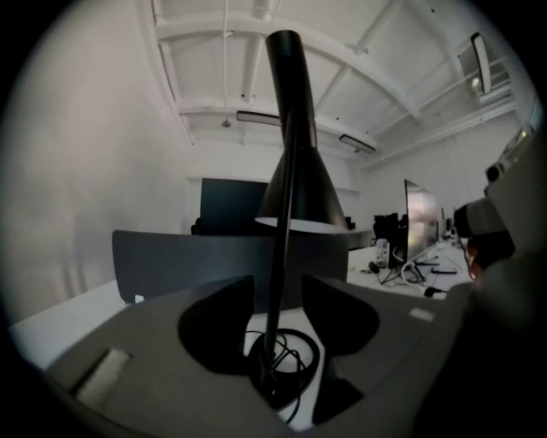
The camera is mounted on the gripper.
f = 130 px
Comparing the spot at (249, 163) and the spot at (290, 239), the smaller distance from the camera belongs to the spot at (290, 239).
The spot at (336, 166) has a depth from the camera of 390 cm.
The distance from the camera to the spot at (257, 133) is 306 cm.
